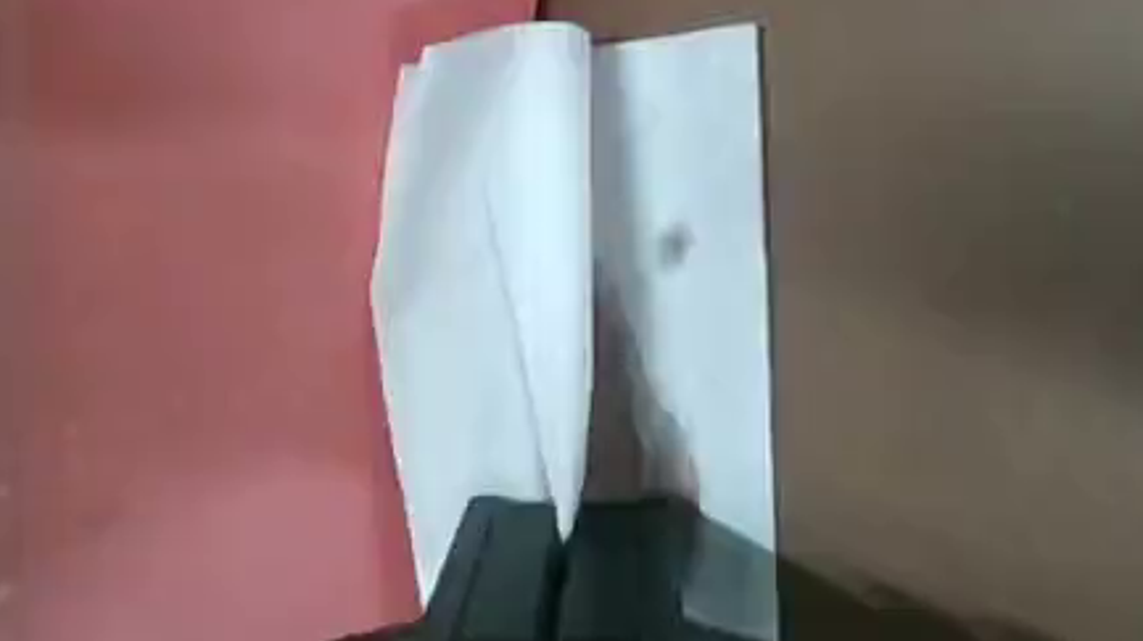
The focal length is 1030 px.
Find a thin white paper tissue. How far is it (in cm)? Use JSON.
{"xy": [576, 201], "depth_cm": 16.0}
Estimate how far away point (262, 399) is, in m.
0.165
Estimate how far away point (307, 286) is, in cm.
16.5
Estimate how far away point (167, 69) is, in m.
0.138
